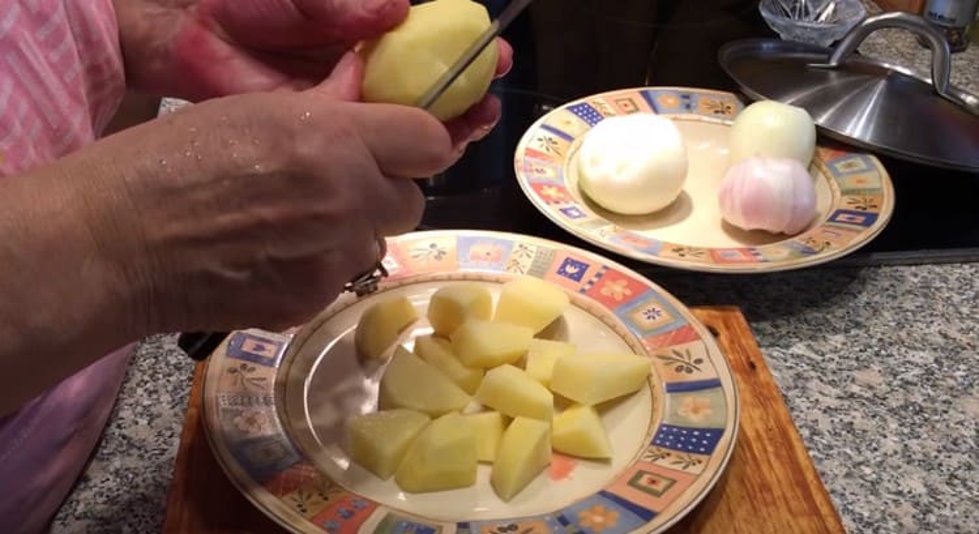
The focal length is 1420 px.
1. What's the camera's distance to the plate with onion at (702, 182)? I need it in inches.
40.2
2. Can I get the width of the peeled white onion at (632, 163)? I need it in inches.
2.9
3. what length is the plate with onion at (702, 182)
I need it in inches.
10.3
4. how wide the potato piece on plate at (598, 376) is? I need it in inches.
1.0
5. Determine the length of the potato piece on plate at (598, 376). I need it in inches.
2.2
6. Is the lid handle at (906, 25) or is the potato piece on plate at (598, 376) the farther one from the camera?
lid handle
